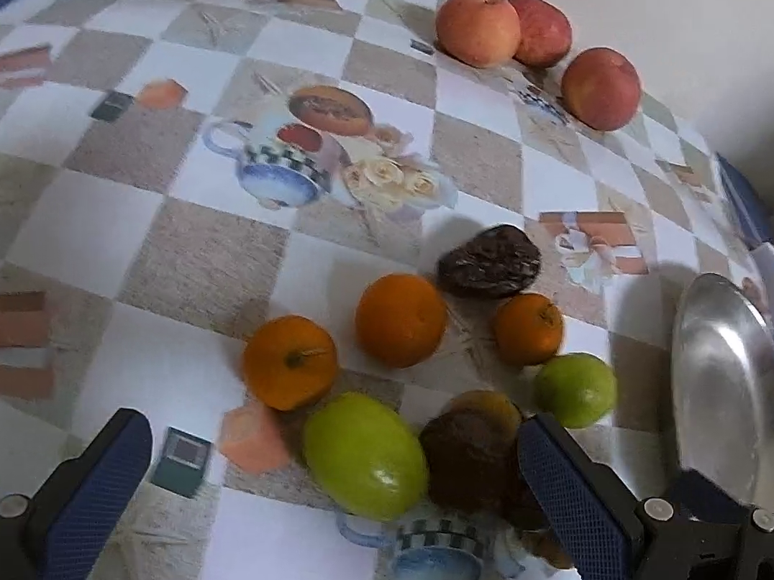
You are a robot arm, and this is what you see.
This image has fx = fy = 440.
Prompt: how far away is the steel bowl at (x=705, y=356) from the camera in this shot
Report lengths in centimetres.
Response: Approx. 25 cm

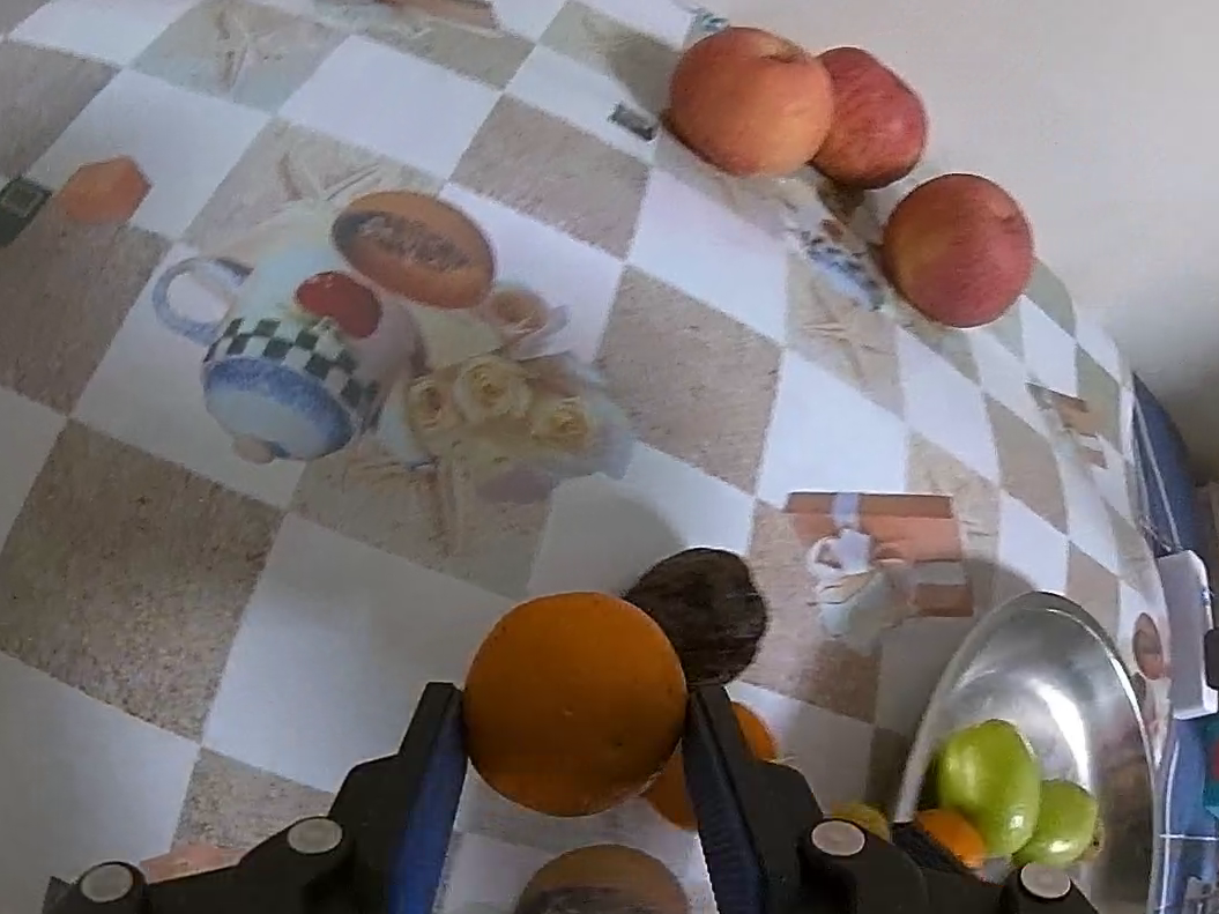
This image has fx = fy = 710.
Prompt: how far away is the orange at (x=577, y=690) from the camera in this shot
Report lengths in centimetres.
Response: Approx. 11 cm

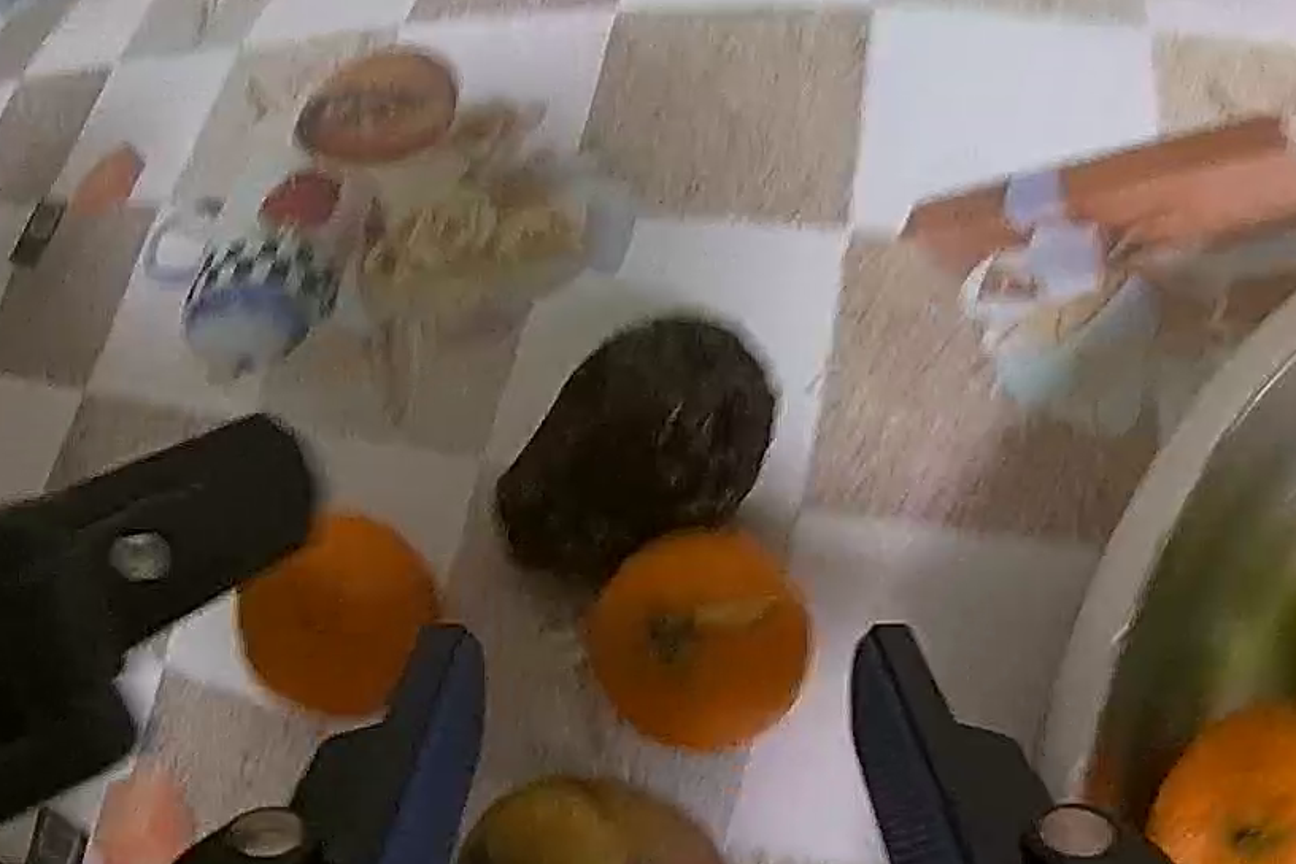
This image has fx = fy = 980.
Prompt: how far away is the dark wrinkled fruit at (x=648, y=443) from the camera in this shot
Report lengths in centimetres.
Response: Approx. 16 cm

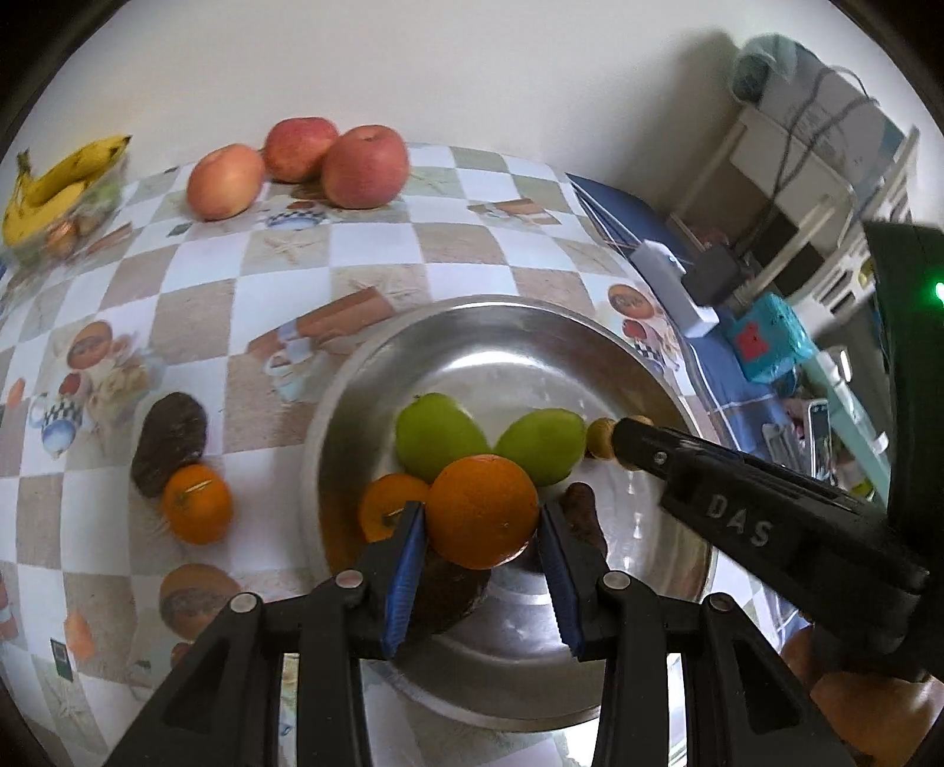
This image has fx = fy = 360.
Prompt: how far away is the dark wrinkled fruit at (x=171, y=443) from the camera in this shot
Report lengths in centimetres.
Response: Approx. 13 cm

